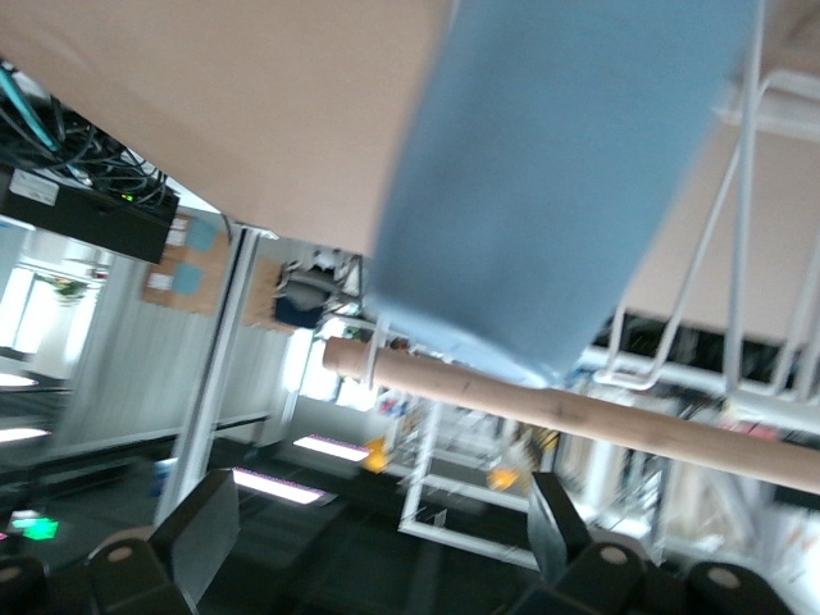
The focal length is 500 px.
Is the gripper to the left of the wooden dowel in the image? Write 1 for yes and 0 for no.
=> 1
